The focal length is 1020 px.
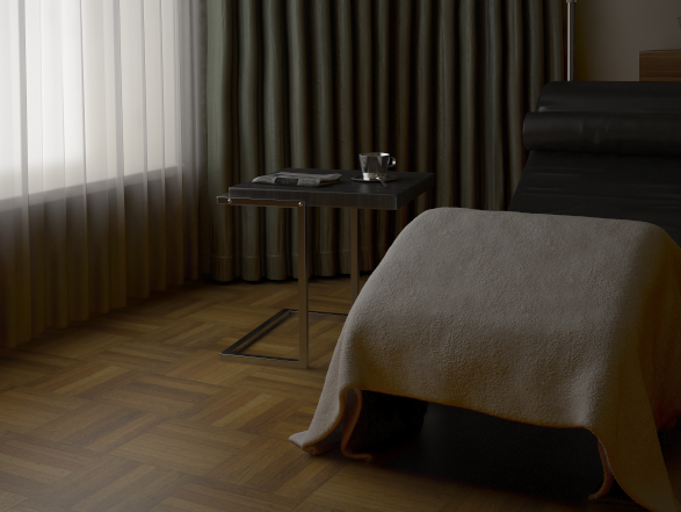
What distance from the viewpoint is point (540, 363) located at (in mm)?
2162

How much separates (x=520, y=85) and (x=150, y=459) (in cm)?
249

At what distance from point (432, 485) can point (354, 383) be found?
0.88ft

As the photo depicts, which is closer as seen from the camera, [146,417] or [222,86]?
[146,417]

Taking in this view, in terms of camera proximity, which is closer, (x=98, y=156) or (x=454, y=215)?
(x=454, y=215)

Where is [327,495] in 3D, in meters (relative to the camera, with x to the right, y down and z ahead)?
(-0.03, 0.49, 2.26)

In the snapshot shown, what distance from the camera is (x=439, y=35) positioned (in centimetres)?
421

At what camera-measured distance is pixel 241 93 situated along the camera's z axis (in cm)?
394

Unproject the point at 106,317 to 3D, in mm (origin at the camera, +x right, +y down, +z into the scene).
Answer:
(-818, 213, 3607)

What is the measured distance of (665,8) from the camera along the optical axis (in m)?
4.31

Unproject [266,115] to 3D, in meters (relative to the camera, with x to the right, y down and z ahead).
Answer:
(-0.29, -0.54, 3.97)

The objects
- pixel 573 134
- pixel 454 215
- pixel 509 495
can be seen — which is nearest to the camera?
pixel 509 495

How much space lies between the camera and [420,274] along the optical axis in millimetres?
2407

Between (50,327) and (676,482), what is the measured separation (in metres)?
1.94

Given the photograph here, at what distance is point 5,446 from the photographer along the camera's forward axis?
8.18 ft

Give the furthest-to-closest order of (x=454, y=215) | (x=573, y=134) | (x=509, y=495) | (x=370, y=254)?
(x=370, y=254) > (x=573, y=134) > (x=454, y=215) > (x=509, y=495)

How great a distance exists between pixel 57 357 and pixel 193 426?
2.44 ft

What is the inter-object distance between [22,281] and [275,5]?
146cm

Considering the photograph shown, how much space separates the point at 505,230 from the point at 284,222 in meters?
1.66

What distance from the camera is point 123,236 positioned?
3550 mm

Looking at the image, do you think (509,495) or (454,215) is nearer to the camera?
(509,495)

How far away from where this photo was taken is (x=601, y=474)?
2382 mm

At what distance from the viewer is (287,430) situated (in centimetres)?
261
